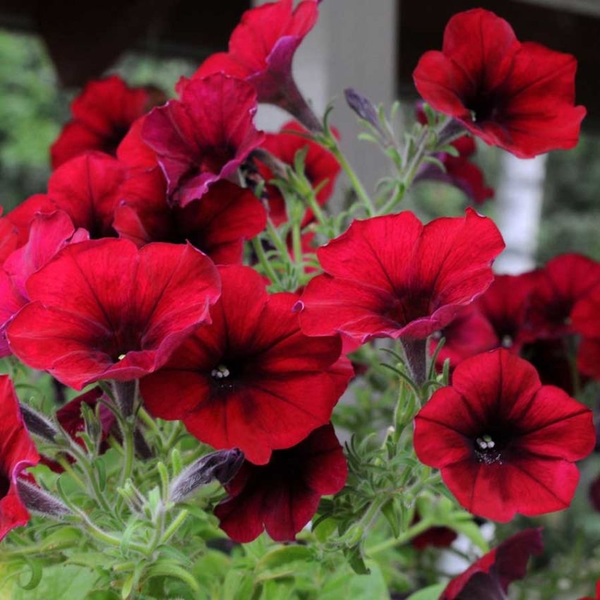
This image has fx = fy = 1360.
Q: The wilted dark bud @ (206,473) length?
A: 0.026 metres
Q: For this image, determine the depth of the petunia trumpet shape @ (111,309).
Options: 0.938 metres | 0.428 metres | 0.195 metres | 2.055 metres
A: 0.428 metres
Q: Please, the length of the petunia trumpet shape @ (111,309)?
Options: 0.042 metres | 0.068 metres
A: 0.068 metres
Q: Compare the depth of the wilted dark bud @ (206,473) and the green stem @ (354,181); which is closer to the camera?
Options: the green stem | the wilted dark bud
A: the wilted dark bud
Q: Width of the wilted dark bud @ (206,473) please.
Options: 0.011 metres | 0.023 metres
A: 0.011 metres
